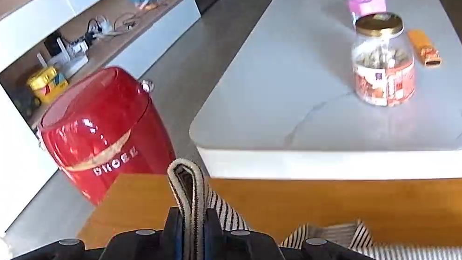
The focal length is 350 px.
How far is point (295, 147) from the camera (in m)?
0.557
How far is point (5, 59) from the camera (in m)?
1.402
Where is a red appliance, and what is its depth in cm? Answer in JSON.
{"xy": [102, 130], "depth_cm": 65.0}
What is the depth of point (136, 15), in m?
2.378
